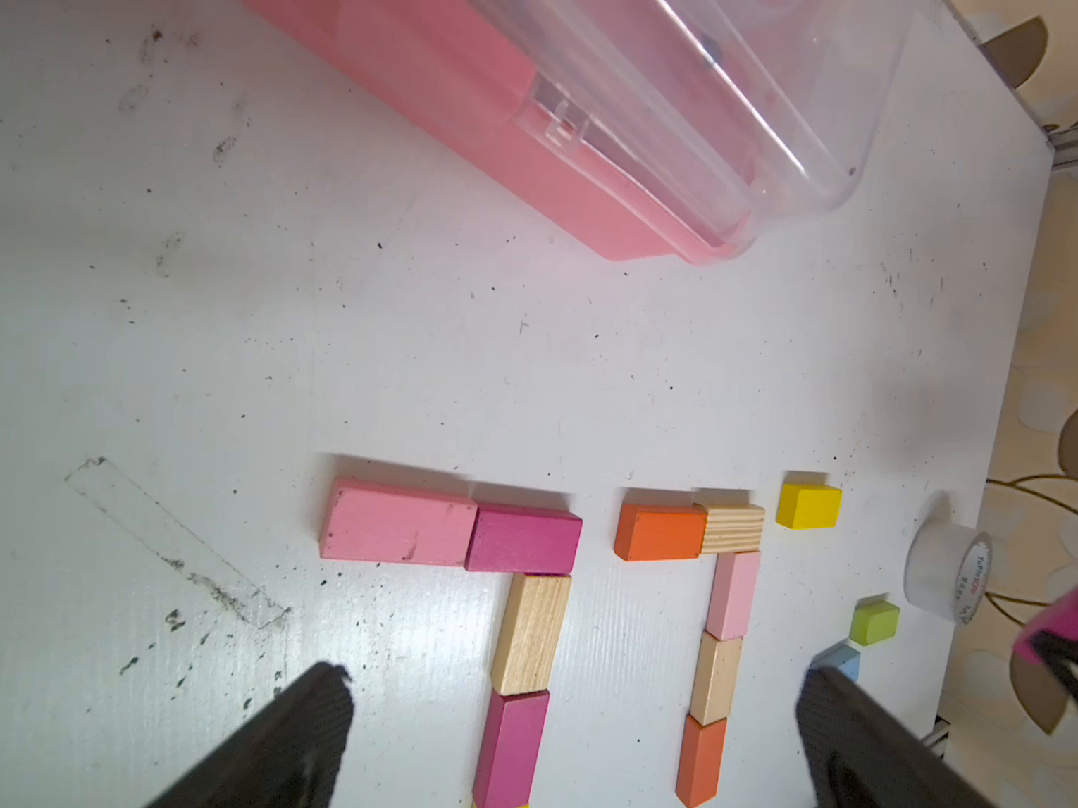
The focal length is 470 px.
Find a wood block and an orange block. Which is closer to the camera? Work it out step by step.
Wood block: pixel (535, 608), depth: about 24.5 cm
Orange block: pixel (661, 532), depth: about 28.5 cm
Comparison: 24.5 < 28.5
Answer: wood block
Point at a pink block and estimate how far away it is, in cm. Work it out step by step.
Pixel: (389, 523)
Edge pixels: (327, 517), (469, 538)
Span in pixels = sqrt((469 - 327)^2 + (538 - 517)^2) = 144 px
Physical span: about 5.9 cm
Depth = focal length * physical span / span in pixels = 470 * 5.9 / 144 = 19.3 cm
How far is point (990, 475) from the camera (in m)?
0.641
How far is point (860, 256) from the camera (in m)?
0.379
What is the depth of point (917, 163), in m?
0.405
